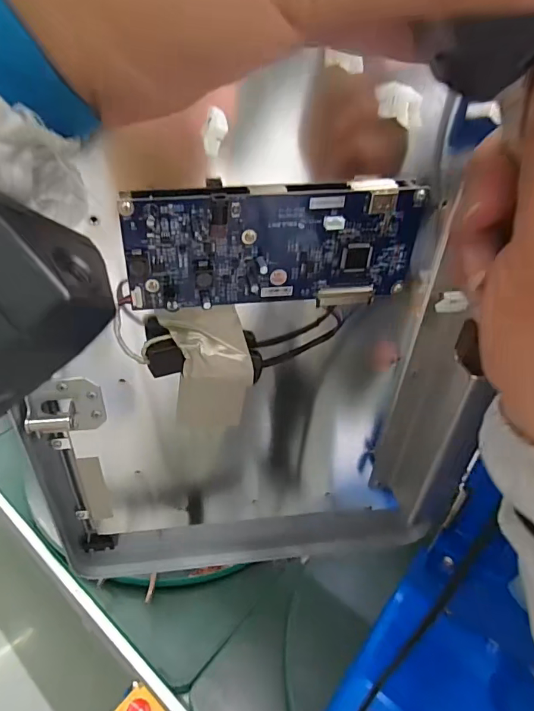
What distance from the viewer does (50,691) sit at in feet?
4.093

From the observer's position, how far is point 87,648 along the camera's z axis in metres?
1.276

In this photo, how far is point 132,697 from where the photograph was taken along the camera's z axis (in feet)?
2.449

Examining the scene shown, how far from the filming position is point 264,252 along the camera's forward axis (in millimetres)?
266

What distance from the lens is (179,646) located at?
808mm

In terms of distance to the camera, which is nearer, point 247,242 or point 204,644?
point 247,242

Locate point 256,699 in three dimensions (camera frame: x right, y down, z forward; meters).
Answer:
(-0.021, 0.570, 0.754)

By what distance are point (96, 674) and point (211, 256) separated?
144.2 cm

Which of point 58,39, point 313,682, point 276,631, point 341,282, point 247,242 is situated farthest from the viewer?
point 276,631

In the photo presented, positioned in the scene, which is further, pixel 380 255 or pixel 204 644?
pixel 204 644

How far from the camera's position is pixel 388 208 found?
0.263 m

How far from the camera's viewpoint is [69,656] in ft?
4.188

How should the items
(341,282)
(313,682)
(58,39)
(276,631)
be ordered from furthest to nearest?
(276,631) → (313,682) → (341,282) → (58,39)

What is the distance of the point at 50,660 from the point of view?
1.285 meters

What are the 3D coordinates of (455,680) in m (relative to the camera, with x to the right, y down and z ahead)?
(0.259, 0.454, 0.668)

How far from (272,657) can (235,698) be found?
3.39 inches

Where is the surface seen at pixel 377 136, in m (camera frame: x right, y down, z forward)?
(0.073, -0.149, 0.317)

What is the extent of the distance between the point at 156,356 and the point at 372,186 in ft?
0.529

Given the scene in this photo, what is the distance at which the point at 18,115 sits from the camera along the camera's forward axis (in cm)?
9.2

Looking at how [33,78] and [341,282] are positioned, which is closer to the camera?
[33,78]

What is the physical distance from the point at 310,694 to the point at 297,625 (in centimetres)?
9.9

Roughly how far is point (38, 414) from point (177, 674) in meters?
0.693

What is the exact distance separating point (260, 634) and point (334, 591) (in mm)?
156
